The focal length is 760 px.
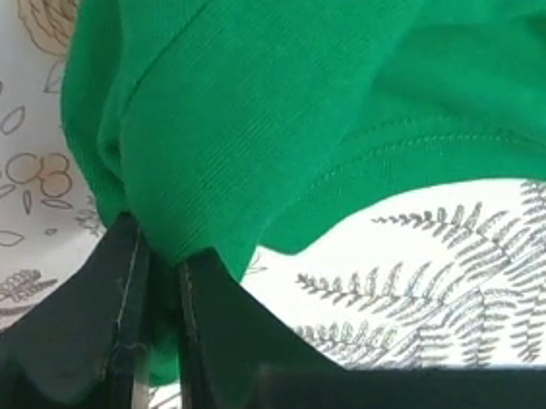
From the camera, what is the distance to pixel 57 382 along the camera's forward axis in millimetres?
67

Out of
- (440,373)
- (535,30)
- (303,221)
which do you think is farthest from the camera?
(303,221)

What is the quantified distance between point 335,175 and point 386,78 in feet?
0.107

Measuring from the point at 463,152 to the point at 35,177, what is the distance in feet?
0.388

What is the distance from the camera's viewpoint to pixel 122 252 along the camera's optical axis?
4.58 inches

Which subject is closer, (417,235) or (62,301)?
(62,301)

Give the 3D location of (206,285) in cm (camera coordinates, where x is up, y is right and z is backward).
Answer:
(-1.1, -0.9, -10.4)

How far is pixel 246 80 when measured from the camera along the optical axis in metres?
0.136

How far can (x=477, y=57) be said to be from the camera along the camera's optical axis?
19.4 centimetres

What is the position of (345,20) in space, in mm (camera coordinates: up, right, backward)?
(34, 13, -141)

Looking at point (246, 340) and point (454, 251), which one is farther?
point (454, 251)

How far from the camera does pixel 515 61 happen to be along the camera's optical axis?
198mm

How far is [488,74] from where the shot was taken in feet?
0.647

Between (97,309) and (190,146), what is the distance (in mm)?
48

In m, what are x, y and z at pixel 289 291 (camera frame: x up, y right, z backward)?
(-0.027, 0.004, -0.242)

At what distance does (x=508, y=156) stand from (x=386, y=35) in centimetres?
9.2

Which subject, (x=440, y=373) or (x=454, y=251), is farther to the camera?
(x=454, y=251)

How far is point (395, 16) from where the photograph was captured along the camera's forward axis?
0.485 feet

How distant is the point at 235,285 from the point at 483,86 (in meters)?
0.118

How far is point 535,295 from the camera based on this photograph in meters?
0.272

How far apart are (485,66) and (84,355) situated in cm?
14.7

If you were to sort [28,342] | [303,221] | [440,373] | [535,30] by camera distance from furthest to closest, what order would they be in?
[303,221] → [535,30] → [28,342] → [440,373]

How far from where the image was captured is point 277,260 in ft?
0.764
